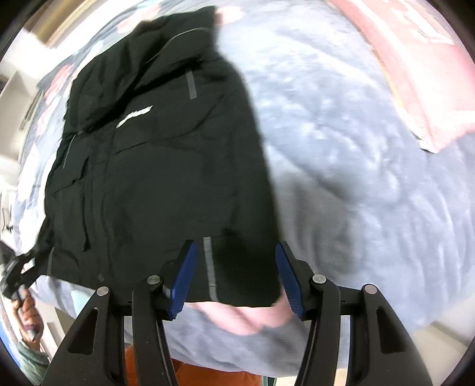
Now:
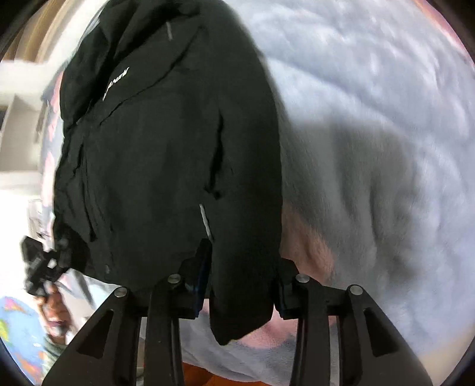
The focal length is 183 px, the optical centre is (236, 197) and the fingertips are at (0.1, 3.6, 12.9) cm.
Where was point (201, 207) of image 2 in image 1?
[208, 238]
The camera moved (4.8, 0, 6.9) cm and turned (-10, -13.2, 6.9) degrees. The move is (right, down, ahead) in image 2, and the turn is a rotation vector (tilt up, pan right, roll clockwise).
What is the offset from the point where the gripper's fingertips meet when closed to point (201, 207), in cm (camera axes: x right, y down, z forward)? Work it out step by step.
Same point in image 1: (208, 238)
Lens distortion: small
Corrected for the turn = (208, 238) rotated by (10, 13.2, -6.9) degrees = (254, 206)
Disparity in x = 254 - 201 = 53 px
Pixels from centre = 254 - 236 = 18 px
Depth = (focal length · move right - pixels from centre · move ahead) / disparity = (183 · 4.8 - 18 · 6.9) / 53 = (878.4 - 124.2) / 53 = 754.2 / 53 = 14.2 cm
Right of the camera = (x - centre x) · depth / focal length = (201 - 236) · 14.2 / 183 = -2.7 cm
Down from the camera = (y - centre y) · depth / focal length = (207 - 197) · 14.2 / 183 = 0.8 cm
Offset = (right, down, depth) - fingertips = (-2.7, 0.8, 14.2) - (0.1, 3.6, 12.9) = (-2.8, -2.8, 1.3) cm
Between the fingers? no
